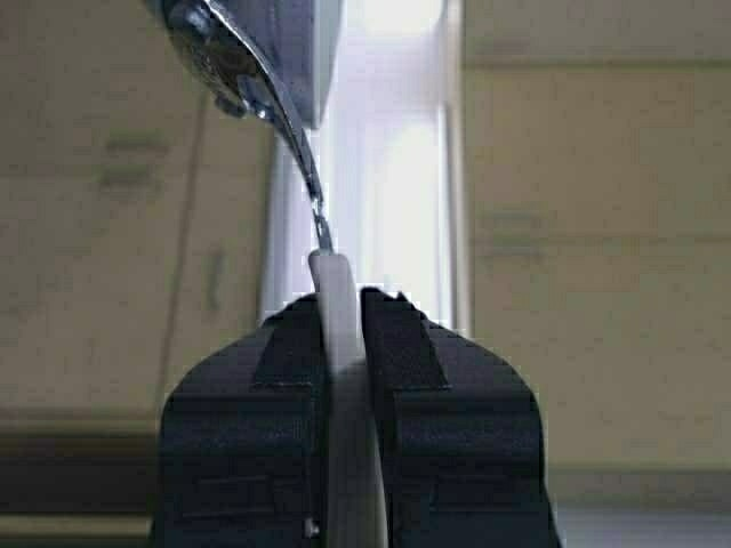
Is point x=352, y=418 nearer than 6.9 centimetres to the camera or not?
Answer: No.
